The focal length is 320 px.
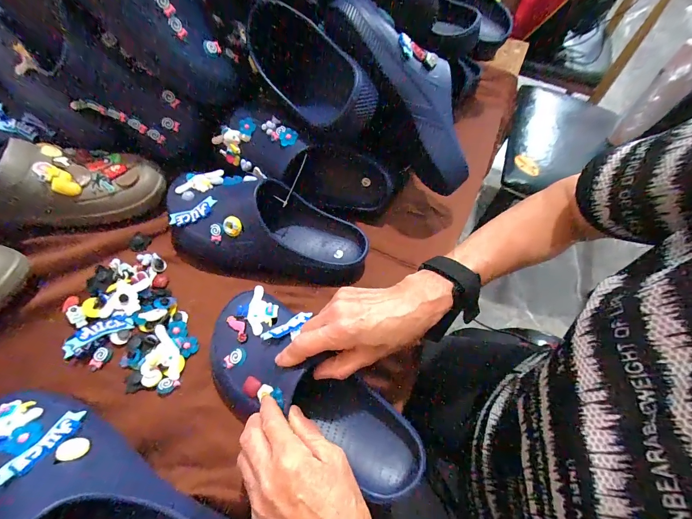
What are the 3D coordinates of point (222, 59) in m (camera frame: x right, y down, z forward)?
(-0.161, -0.259, 0.417)

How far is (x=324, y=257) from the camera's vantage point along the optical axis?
445 millimetres

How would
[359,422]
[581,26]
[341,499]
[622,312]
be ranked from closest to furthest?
[622,312] < [341,499] < [359,422] < [581,26]

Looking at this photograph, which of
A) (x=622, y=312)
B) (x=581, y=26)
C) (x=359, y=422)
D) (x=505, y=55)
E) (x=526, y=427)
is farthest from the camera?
(x=581, y=26)

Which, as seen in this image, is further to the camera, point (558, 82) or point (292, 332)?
point (558, 82)

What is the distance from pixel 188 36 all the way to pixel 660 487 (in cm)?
55.8

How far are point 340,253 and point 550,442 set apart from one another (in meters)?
0.301

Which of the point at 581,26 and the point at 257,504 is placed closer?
the point at 257,504

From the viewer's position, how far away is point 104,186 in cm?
42.9

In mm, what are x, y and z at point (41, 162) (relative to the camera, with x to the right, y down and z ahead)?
(-381, -121, 401)

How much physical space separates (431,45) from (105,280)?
61.0 centimetres

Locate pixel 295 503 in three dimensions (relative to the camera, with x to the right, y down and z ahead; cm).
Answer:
(-3.6, 17.2, 22.6)

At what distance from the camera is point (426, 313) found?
293 mm

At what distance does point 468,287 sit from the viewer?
0.304 metres

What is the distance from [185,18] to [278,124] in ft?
0.496

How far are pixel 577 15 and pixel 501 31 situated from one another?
2.864 feet

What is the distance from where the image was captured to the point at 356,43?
0.370 meters

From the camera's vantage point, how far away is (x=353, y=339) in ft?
0.888

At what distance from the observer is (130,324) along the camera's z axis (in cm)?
38.8

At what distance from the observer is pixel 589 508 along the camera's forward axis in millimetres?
188

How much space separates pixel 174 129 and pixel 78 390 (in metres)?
0.338

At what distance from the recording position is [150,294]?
0.401 metres

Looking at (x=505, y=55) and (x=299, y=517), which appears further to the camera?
(x=505, y=55)
